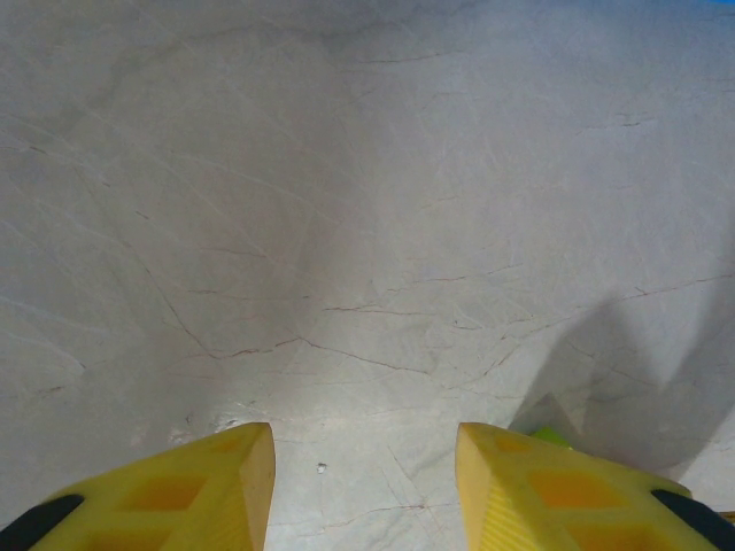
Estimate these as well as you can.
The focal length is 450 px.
Q: Let me know the depth of the spot at pixel (276, 43).
A: 0.16 m B: 0.30 m
A: A
Q: How far is the spot at pixel (663, 472) to the spot at pixel (187, 144)?
A: 0.28 m B: 0.15 m
A: A
Q: Need depth of the spot at pixel (448, 301) from the camera.
A: 0.53 m B: 0.20 m C: 0.87 m D: 0.32 m
A: B
Q: how far is it the spot at pixel (658, 253) to the spot at pixel (526, 470)
A: 0.19 m B: 0.11 m
A: A
Q: How far is the spot at pixel (663, 472) from me, looking through this camera?
A: 0.12 m B: 0.24 m C: 0.06 m D: 0.03 m
A: B
